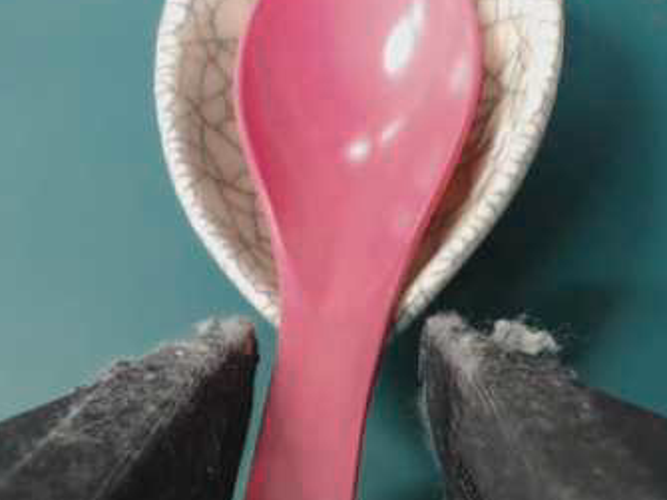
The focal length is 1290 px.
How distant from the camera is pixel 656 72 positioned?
8.72 inches

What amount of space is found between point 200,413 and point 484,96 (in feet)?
0.294

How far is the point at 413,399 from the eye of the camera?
19.6 centimetres

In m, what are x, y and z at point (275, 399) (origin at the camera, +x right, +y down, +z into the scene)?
(-0.007, 0.019, 0.161)

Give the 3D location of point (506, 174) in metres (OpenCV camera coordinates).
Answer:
(0.024, -0.010, 0.178)

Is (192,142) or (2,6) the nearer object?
(192,142)

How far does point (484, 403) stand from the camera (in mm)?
124

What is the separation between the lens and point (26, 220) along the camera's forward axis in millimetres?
223

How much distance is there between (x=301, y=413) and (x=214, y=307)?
5.3 cm

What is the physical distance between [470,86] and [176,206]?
0.057 m

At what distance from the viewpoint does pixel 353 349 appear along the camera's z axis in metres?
0.165

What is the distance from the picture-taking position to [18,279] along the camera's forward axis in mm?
216

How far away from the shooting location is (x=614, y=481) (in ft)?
0.314

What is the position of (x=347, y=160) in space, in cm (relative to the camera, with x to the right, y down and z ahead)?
(0.2, -1.4, 19.7)

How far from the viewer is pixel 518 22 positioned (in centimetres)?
19.6

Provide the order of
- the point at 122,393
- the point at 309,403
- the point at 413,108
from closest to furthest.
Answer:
the point at 122,393 → the point at 309,403 → the point at 413,108

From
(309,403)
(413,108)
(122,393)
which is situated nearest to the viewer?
(122,393)

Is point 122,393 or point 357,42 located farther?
point 357,42

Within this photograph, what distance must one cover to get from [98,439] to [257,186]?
0.088 meters

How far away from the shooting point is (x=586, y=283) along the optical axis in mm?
202

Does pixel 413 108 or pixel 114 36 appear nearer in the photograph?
pixel 413 108

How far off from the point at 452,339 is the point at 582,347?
0.052 metres

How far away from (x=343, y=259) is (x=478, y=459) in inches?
2.30
